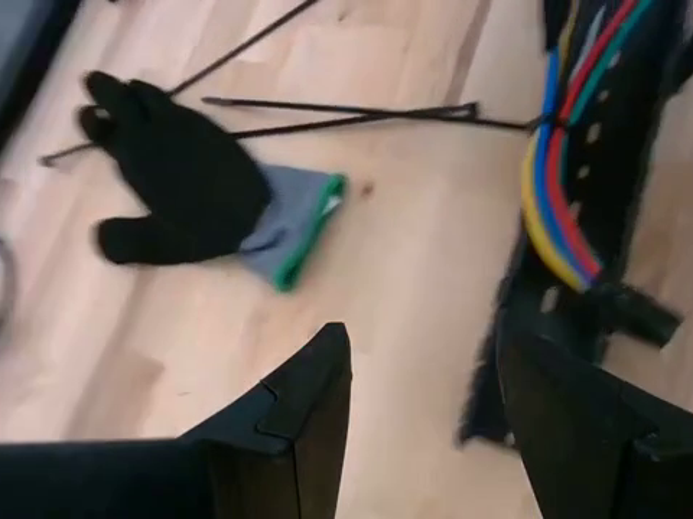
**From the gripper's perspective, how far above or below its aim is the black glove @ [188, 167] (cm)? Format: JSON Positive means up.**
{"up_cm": 1.0}

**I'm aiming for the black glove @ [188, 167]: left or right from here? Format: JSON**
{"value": "left"}

